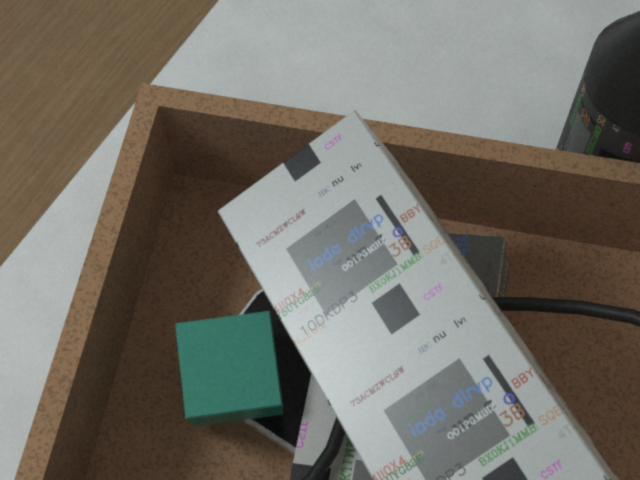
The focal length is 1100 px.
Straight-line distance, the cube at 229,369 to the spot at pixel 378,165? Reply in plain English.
Looks like 12.7 centimetres.
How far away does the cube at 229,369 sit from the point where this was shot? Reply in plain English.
Around 53.4 centimetres.
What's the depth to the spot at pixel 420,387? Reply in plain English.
It's about 44.9 centimetres away.
